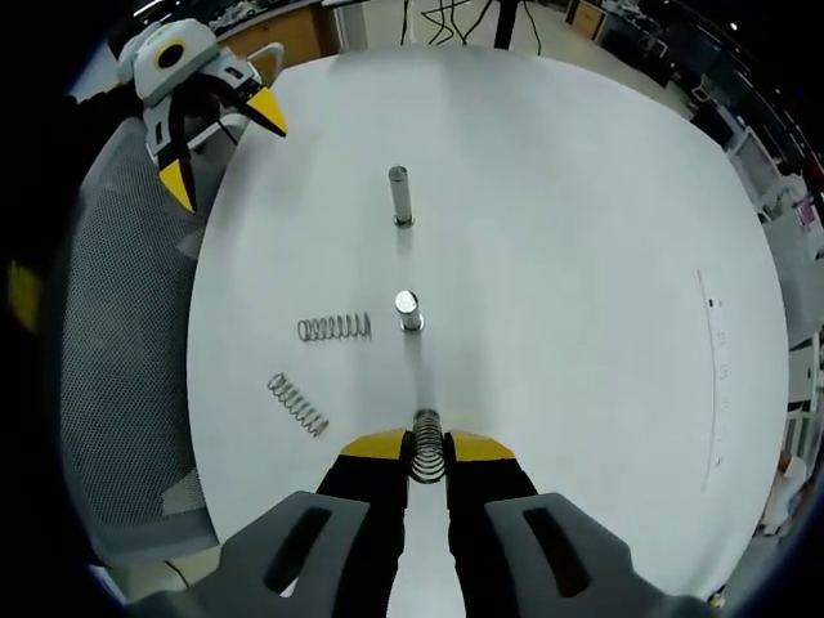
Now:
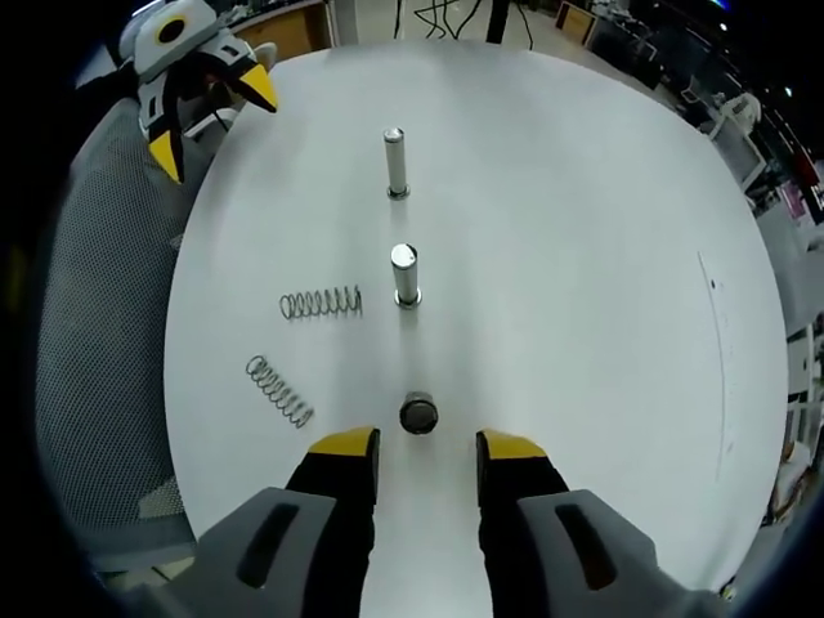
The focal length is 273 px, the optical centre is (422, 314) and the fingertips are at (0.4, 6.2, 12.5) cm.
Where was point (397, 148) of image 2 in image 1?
[401, 184]
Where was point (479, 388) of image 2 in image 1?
[478, 402]
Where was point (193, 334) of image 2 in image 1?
[215, 350]
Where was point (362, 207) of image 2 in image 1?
[370, 234]
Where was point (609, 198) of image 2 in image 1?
[609, 218]
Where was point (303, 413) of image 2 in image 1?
[319, 423]
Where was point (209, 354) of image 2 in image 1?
[231, 370]
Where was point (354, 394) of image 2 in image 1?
[367, 406]
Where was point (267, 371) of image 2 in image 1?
[286, 387]
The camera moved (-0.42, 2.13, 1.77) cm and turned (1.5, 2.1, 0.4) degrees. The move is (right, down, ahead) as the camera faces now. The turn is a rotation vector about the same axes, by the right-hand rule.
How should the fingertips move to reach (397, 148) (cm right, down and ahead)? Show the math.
In image 1: (401, 184)
Lens distortion: too large to triangulate
Depth ≈ 14.1 cm
Right of the camera ≈ -1.5 cm
Down from the camera ≈ -9.9 cm
From the fingertips = (right, down, depth) - fingertips = (-1.5, -9.9, 14.1) - (0.4, 6.2, 12.5) = (-1.9, -16.1, 1.6) cm
Is that point where the fingertips would close? no
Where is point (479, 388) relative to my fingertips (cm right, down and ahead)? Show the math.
In image 1: (478, 402)
Lens distortion: too large to triangulate
Depth ≈ 15.7 cm
Right of the camera ≈ 3.4 cm
Down from the camera ≈ 4.4 cm
From the fingertips = (right, down, depth) - fingertips = (3.4, 4.4, 15.7) - (0.4, 6.2, 12.5) = (3.0, -1.8, 3.2) cm
Is that point where the fingertips would close? no
